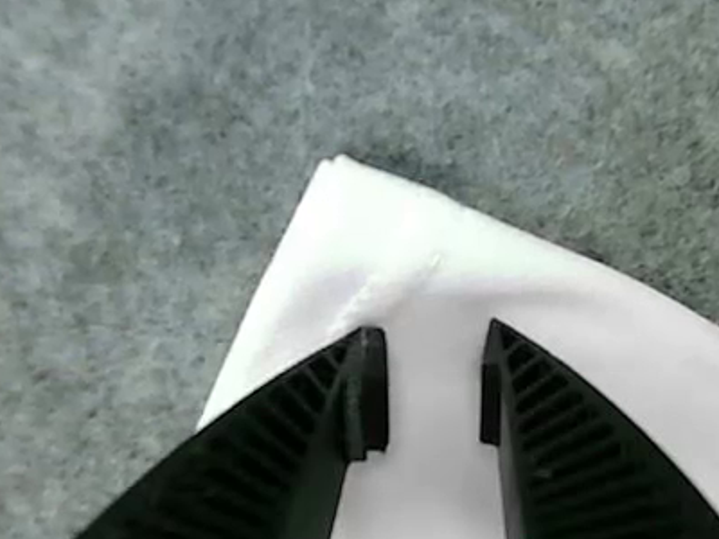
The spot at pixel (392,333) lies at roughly 0.123 metres from the camera.
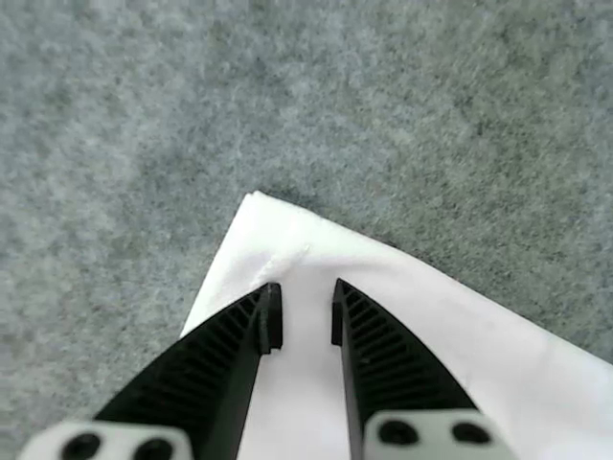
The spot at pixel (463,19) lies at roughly 0.114 metres from the camera.
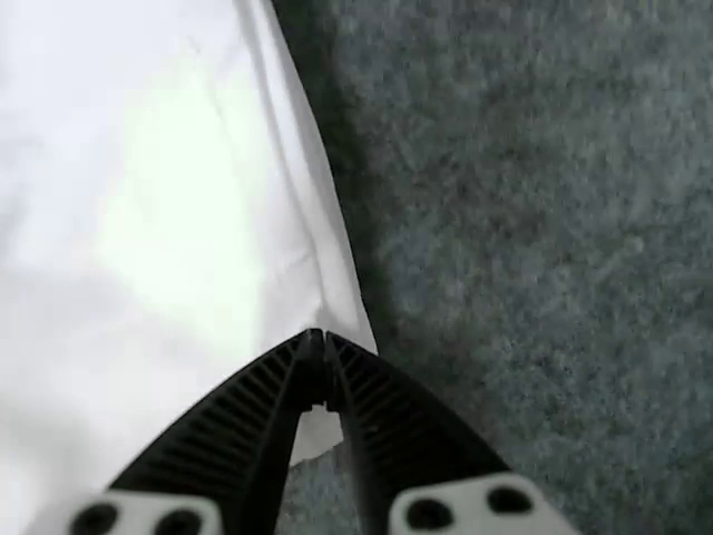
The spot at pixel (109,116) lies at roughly 0.143 metres from the camera.
